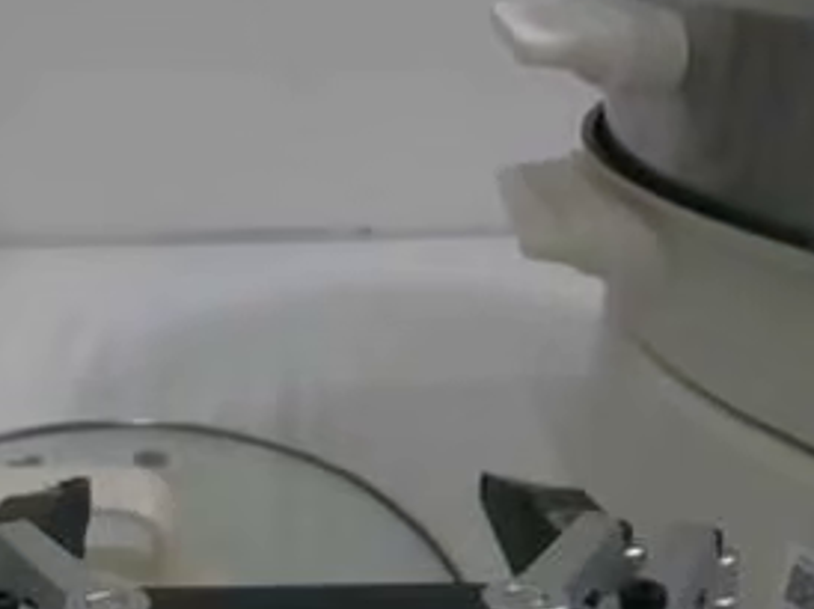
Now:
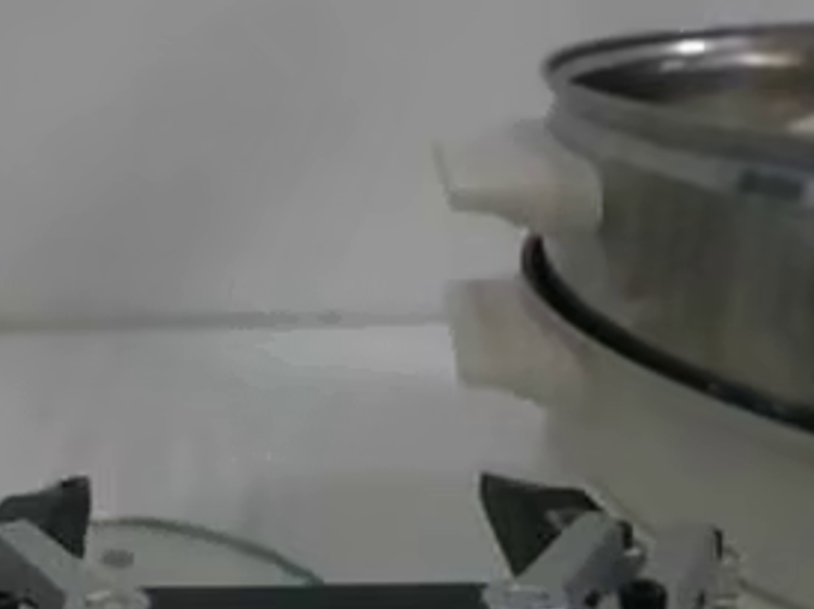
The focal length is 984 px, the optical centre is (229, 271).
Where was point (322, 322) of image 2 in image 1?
[348, 237]
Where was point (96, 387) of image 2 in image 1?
[118, 300]
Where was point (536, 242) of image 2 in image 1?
[598, 118]
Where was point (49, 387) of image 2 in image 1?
[69, 300]
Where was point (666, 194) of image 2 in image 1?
[760, 33]
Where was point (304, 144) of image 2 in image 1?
[332, 49]
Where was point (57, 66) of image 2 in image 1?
out of view
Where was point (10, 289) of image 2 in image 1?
[27, 205]
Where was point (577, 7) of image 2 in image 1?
out of view
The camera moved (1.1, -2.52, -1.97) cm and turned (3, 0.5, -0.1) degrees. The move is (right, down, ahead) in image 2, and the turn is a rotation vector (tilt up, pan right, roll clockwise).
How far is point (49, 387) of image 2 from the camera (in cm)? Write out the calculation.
Same point in image 1: (69, 300)
Lens distortion: small
Without the rotation = (69, 300) rotated by (-3, -0.5, 0.1) degrees = (60, 351)
Shift in y = 351 - 387 = -36 px
Pixels from centre = 351 - 271 = 80 px
Depth = (focal length × move down - pixels from centre × move ahead) / shift = (984 × (-2.52) - 80 × (-1.97)) / (-36) = (-2479.68 - (-157.6)) / (-36) = -2322.08 / (-36) = 64.5 cm
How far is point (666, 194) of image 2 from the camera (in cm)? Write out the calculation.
Same point in image 1: (760, 33)
Lens distortion: small
Without the rotation = (760, 33) rotated by (-3, -0.5, 0.1) degrees = (744, 89)
Shift in y = 89 - 194 = -105 px
Pixels from centre = 89 - 271 = -182 px
Depth = (focal length × move down - pixels from centre × move ahead) / shift = (984 × (-2.52) - (-182) × (-1.97)) / (-105) = (-2479.68 - 358.54) / (-105) = -2838.22 / (-105) = 27.0 cm
